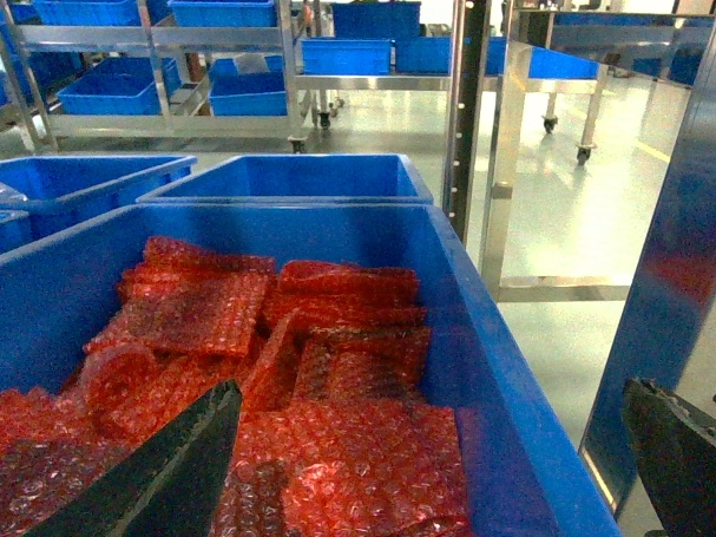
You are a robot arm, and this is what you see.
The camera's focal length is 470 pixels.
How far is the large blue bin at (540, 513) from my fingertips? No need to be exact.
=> About 3 inches.
